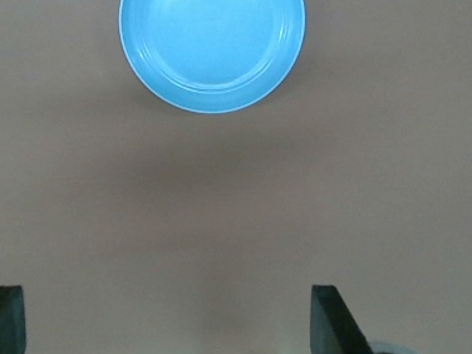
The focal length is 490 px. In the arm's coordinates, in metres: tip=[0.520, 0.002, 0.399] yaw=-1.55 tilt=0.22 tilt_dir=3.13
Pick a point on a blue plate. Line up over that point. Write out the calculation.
Blue plate: at (211, 3)
Spot straight below the gripper: (192, 59)
Error right in the image ≈ 0.022 m
Error up in the image ≈ 0.062 m
Image right, in the arm's axes = (cos(yaw), sin(yaw)) = (cos(-1.55), sin(-1.55)) = (0.021, -1.000)
Image up, in the arm's axes = (-sin(yaw), cos(yaw)) = (1.000, 0.021)
Move = error right × image right + error up × image up = 0.022 × (0.021, -1.000) + 0.062 × (1.000, 0.021) = (0.062, -0.021) m
Target = tip + move = (0.520, 0.002) + (0.062, -0.021) = (0.582, -0.019) m
Length of the move = √(0.062² + (-0.021)²) = 0.065 m
Lined up before the move (within 0.02 m)? 0.065 ≥ 0.02, so no
